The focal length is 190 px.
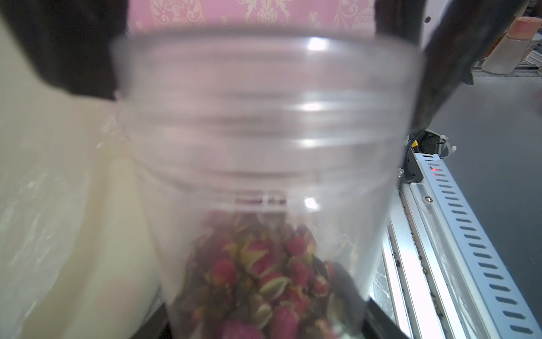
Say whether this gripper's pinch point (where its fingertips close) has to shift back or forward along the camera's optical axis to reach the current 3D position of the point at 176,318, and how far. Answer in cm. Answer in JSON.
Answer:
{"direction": "back", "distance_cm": 3.0}

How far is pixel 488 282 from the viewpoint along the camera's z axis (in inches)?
8.37

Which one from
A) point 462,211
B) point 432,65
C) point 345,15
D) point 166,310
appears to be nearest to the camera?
point 432,65

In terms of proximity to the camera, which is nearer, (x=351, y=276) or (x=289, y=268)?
(x=289, y=268)

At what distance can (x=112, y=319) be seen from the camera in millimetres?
166

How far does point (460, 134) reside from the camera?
0.377 m

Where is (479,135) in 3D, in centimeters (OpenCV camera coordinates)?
(41.3, -5.7, 37.2)

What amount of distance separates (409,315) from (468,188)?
21.9cm

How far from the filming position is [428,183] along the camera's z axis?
1.002 ft

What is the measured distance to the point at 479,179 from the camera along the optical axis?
0.997 ft

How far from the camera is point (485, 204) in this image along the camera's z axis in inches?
10.86

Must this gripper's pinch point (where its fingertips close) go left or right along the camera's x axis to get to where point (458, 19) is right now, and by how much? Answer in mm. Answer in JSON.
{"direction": "right", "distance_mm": 31}

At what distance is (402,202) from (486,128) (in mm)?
278

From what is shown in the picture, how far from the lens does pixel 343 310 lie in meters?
0.072

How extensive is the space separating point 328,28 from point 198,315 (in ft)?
2.145

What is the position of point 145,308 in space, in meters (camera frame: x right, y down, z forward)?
(-0.134, 0.145, 0.207)

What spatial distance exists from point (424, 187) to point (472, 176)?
8.5 cm

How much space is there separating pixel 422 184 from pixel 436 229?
0.075 metres

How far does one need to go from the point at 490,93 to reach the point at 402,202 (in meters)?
0.437

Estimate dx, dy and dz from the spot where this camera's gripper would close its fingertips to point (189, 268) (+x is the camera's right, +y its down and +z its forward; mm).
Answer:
(-44, 2, 9)

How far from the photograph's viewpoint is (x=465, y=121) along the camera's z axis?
0.402m

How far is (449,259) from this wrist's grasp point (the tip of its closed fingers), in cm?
26.4

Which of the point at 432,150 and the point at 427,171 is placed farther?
the point at 432,150

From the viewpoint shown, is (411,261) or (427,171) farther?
(427,171)

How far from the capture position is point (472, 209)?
10.71 inches

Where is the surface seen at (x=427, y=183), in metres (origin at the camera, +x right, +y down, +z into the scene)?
(0.255, 0.025, 0.305)

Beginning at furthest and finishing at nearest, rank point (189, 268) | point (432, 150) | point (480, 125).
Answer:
point (480, 125), point (432, 150), point (189, 268)
